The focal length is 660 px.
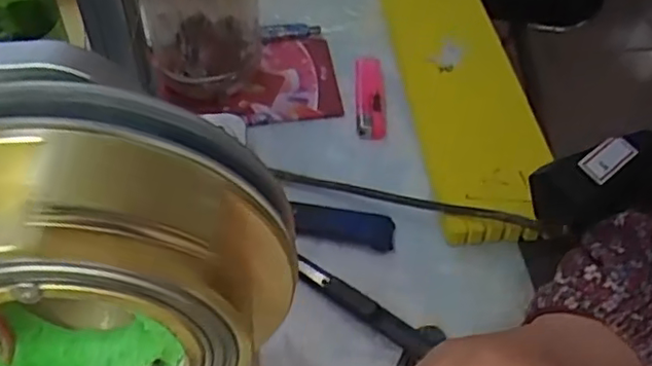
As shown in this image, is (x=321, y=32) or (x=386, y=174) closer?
(x=386, y=174)

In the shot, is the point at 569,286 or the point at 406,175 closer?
the point at 569,286

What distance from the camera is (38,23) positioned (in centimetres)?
47.8

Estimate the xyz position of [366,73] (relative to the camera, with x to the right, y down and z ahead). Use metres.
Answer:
(0.029, -0.078, 0.469)

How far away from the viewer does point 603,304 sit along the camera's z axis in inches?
10.47

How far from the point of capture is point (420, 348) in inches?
12.80

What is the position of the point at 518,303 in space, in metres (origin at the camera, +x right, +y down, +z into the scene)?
(0.104, 0.065, 0.353)

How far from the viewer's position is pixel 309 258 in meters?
0.370

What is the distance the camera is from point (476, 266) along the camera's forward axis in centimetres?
37.5

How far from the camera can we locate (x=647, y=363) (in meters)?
0.253

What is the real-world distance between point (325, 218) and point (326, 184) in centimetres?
2.4

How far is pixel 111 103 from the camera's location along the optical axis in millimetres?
160

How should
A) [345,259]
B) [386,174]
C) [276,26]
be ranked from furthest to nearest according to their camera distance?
[276,26], [386,174], [345,259]

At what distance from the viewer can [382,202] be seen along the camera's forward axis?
1.286ft

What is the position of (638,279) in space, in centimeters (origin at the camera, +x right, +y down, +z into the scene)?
(13.1, 4.0, 27.5)

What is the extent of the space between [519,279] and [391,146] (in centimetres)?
12.3

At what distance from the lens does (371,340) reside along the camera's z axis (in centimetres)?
33.8

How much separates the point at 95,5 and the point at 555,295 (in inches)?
10.17

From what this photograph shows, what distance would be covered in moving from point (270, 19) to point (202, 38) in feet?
0.345

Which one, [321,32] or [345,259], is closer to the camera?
[345,259]

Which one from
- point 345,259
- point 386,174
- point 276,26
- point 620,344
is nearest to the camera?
point 620,344

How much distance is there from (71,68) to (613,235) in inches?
9.64

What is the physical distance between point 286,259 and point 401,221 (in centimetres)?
20.9
